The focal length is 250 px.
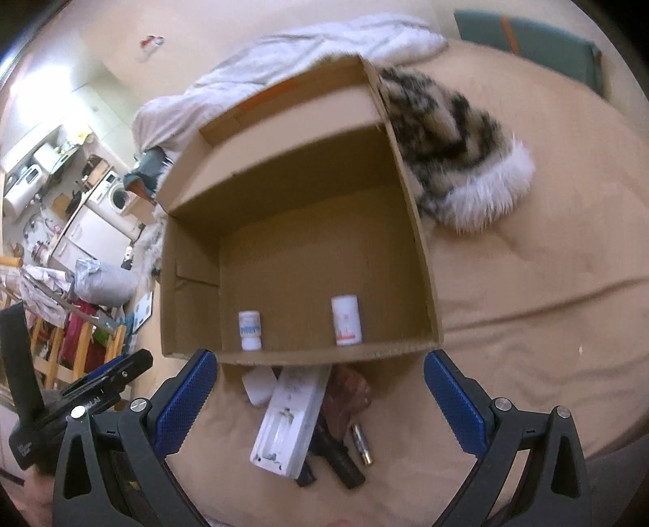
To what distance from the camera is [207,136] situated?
0.343 metres

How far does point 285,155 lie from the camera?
8.24 inches

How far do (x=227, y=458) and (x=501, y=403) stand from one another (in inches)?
11.87

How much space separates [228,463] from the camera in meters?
0.229

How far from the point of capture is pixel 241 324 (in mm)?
290

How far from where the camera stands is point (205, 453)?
24.5 centimetres

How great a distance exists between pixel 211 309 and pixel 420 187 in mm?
312

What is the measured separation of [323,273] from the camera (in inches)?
11.22

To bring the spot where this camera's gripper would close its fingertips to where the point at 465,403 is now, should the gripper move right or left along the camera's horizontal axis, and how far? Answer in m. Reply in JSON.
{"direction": "right", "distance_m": 0.048}

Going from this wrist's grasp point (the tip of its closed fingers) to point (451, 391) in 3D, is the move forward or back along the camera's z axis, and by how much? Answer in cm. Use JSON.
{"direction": "back", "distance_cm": 5.0}

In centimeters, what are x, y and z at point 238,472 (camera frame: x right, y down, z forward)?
(-9.9, 22.6, 21.8)

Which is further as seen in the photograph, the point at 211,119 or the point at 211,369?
the point at 211,119

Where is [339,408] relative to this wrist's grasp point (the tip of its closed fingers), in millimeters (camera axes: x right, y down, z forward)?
(14, 81, 79)

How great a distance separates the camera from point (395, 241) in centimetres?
25.9

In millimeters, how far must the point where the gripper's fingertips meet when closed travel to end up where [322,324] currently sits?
143

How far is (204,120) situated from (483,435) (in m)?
0.667

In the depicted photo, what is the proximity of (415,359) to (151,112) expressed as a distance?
82.4 centimetres

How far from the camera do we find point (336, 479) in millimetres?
185

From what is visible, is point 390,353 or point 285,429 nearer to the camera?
point 390,353

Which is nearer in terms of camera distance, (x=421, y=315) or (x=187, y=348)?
(x=421, y=315)

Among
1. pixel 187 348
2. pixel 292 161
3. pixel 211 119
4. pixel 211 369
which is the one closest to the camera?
pixel 211 369

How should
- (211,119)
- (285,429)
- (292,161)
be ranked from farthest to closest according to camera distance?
(211,119), (292,161), (285,429)

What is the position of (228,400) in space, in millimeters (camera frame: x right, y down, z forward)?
(-119, 150, 273)

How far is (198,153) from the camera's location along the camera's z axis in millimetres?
335

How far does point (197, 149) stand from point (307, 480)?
0.476m

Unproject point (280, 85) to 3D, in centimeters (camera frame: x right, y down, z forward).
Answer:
(-6.2, -28.8, 28.0)

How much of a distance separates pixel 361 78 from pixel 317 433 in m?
0.429
